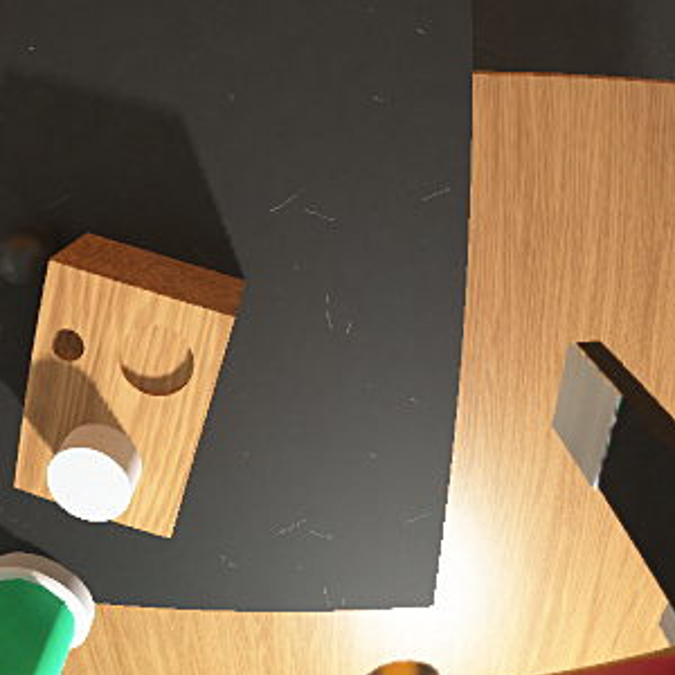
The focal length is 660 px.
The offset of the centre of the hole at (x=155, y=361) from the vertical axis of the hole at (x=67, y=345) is 46mm.
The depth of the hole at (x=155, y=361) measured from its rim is 6mm.
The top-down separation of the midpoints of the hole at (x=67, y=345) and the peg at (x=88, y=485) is 67mm.
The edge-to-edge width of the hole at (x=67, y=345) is 18mm.
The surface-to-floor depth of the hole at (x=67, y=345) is 12mm.
